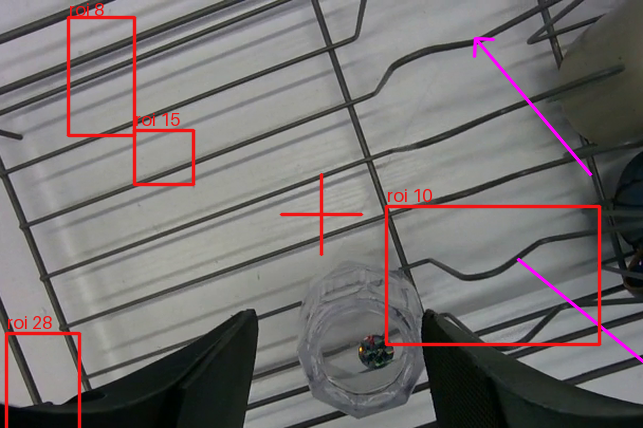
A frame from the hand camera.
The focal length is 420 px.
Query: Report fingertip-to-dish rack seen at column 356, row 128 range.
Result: 0.126 m
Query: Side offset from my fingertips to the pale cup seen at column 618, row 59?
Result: right by 0.118 m
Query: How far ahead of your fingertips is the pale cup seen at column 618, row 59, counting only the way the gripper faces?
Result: 0.094 m
